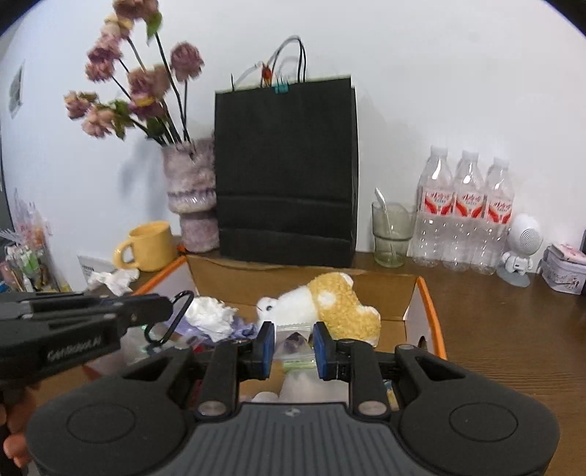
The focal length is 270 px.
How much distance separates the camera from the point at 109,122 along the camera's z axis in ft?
1.271

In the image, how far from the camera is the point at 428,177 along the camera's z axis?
42.1 centimetres

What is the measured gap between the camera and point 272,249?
0.499 metres

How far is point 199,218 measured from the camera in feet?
1.794

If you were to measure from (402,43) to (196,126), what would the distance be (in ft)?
1.608

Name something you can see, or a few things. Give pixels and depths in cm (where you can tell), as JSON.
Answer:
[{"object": "small clear packet", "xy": [293, 339]}, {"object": "box", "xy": [431, 311], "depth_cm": 24.4}, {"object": "glass", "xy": [392, 234]}]

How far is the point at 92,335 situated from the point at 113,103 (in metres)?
0.559

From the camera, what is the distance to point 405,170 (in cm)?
47.1

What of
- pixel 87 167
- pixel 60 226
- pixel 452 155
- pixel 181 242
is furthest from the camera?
pixel 60 226

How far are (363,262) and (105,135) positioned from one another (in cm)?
58.1

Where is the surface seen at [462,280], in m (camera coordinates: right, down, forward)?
(0.311, 0.031, 0.435)

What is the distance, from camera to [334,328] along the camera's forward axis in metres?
0.282

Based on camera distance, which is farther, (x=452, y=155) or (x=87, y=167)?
(x=87, y=167)

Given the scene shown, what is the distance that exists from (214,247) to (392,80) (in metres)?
0.508

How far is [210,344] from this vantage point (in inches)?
10.79

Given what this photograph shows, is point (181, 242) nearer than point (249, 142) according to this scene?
No

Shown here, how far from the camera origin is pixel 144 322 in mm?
160

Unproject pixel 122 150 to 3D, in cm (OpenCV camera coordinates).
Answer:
(-53.0, -35.1, 67.1)
